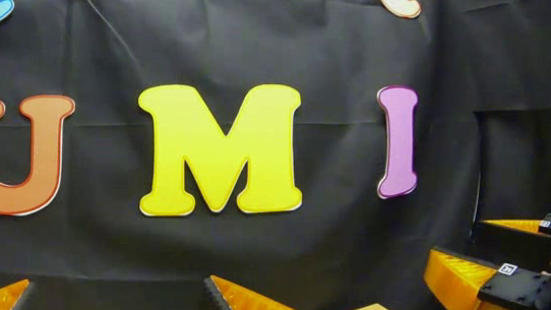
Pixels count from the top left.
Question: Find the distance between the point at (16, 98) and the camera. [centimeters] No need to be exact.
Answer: It's 51 centimeters away.

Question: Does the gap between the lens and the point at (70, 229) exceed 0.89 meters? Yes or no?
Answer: No

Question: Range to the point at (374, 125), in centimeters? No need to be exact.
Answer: Approximately 77 centimeters.

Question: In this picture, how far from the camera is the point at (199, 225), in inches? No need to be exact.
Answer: 24 inches.

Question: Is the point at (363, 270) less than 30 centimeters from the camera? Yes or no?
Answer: No

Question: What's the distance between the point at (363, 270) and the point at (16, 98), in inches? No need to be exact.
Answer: Just about 38 inches.

